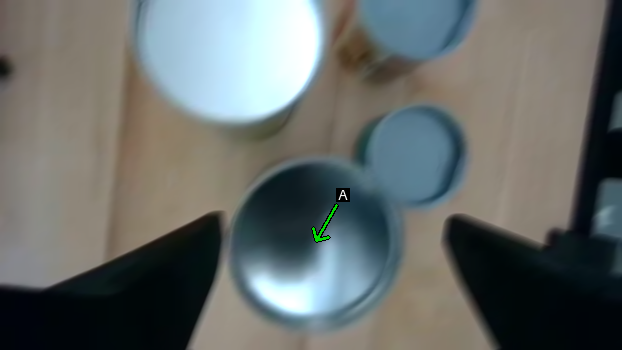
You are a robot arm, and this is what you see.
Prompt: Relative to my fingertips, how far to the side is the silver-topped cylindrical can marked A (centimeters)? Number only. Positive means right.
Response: -0.9

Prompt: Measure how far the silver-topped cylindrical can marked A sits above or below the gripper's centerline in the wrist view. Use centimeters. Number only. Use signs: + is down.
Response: 0.9

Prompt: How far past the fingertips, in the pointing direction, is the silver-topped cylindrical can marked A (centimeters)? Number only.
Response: 0.9

